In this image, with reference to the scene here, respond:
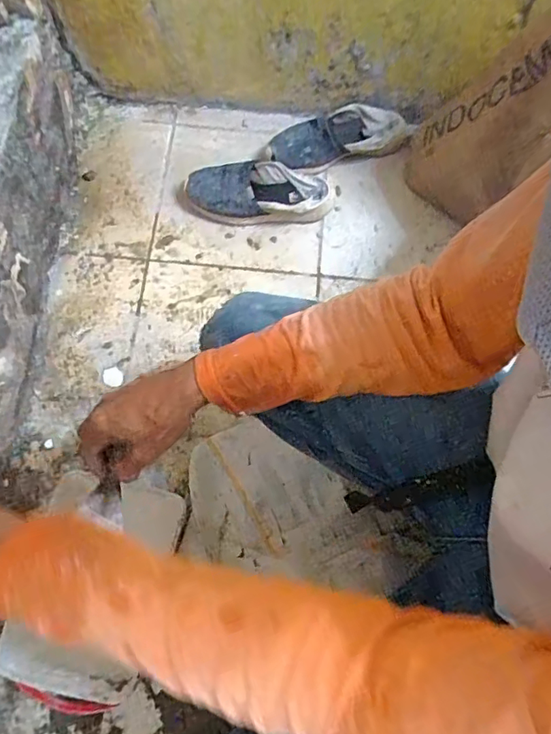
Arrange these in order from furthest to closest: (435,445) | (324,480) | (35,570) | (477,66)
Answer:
1. (477,66)
2. (324,480)
3. (435,445)
4. (35,570)

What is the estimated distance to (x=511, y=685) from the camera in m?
0.22

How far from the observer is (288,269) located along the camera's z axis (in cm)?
88.4

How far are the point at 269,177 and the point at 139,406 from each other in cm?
56.5

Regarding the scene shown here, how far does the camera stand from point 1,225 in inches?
28.11

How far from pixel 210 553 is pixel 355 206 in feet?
2.12

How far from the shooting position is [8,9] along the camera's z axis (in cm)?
76.7

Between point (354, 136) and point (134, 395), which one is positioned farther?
point (354, 136)

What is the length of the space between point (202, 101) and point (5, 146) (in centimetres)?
39.9

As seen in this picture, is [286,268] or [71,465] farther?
[286,268]

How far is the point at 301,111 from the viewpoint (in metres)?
0.95

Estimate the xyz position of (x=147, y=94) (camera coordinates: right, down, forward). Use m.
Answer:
(-0.242, -0.518, 0.952)

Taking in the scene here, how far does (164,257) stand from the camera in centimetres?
88.7

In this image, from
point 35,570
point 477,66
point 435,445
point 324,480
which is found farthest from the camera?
point 477,66

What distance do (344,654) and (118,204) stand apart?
2.759ft

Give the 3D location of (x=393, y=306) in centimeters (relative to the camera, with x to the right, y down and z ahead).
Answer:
(10.3, -5.2, 43.6)

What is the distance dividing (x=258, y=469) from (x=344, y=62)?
2.329ft

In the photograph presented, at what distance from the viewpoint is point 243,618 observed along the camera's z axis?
0.996 feet

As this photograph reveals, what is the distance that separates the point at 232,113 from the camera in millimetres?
969

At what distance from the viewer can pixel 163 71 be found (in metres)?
0.91

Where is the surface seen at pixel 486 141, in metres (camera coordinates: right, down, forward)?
(0.315, -0.338, 0.749)

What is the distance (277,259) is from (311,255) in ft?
0.20

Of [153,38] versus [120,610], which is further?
[153,38]
